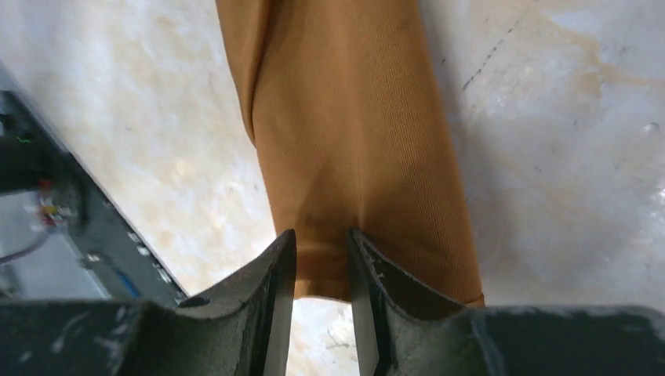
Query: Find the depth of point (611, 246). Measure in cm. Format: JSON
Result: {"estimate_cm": 10.0}
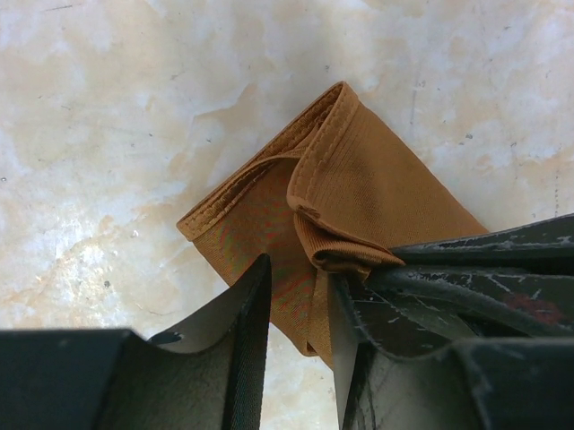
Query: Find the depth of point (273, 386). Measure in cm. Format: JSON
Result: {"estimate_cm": 17.8}
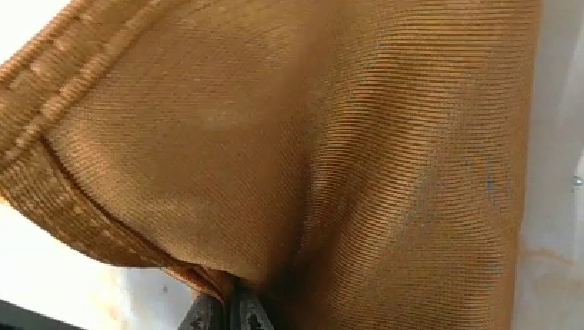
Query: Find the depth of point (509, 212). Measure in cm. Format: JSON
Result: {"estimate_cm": 10.4}
